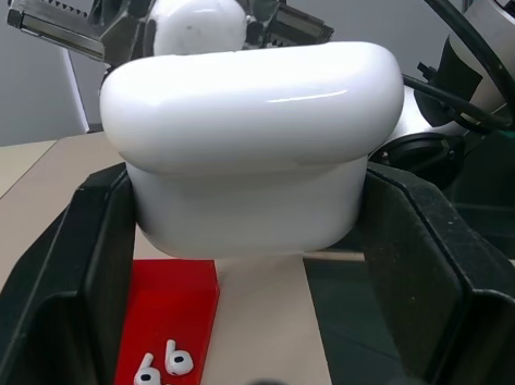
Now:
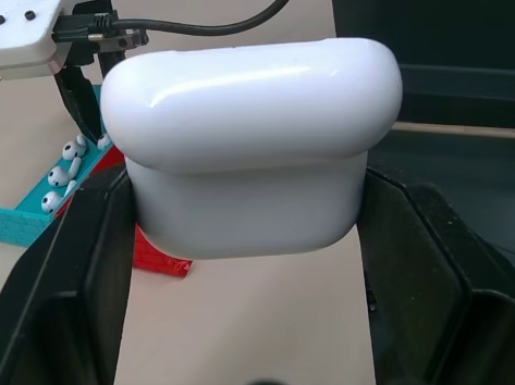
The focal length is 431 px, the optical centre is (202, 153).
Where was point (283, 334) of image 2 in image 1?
out of view
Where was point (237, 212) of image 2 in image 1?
moved
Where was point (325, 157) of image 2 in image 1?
on the gripper
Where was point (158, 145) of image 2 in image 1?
moved
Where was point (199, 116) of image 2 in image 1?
moved
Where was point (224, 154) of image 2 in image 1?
moved
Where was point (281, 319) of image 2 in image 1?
out of view
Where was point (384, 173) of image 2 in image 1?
on the gripper
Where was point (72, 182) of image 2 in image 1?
hidden
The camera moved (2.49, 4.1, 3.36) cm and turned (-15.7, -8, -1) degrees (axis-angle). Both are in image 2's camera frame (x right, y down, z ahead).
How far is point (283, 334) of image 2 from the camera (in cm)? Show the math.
Same point in image 1: out of view, so can't triangulate
Depth by eye ≈ 18.3 cm
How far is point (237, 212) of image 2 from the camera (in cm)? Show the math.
Same point in image 1: it moved, so can't triangulate
Depth by eye ≈ 8.7 cm
